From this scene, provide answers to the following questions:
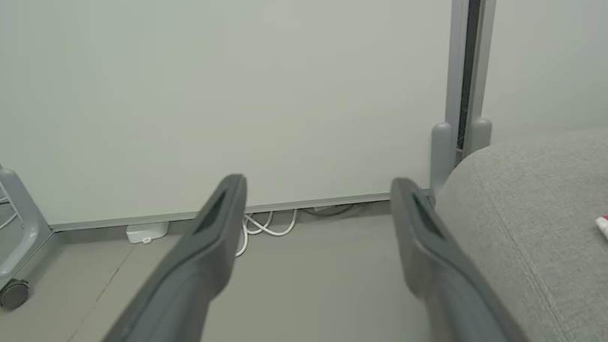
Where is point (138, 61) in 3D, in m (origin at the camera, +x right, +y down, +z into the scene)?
(-0.305, -0.201, 0.683)

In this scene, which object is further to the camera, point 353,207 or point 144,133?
point 353,207

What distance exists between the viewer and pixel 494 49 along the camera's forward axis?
650 mm

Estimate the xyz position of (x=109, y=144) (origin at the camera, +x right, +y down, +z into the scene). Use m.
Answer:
(-0.405, -0.056, 0.778)

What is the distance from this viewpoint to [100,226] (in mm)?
903

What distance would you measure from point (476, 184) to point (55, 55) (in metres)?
0.74

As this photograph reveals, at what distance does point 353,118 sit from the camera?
731mm

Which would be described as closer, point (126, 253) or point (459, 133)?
point (459, 133)

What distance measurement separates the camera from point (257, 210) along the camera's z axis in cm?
85.9

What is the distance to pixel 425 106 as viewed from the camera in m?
0.71

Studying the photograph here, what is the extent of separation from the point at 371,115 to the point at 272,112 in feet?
0.65

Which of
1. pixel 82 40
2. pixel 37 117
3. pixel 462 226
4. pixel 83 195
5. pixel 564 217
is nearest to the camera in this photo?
pixel 564 217

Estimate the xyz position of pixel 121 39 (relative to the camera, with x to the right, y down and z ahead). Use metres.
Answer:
(-0.327, -0.237, 0.664)

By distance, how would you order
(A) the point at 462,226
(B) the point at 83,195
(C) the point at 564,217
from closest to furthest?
(C) the point at 564,217
(A) the point at 462,226
(B) the point at 83,195

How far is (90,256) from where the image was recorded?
35.45 inches

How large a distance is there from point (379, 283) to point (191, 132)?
48.3cm

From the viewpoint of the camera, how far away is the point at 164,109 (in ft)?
2.41

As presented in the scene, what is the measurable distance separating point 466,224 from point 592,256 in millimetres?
129

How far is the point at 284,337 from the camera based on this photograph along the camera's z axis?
0.64m

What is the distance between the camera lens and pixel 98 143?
77.7 centimetres

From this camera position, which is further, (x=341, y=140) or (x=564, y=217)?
(x=341, y=140)

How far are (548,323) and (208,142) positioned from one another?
2.171 feet

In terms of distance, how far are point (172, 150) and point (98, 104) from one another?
0.531 ft
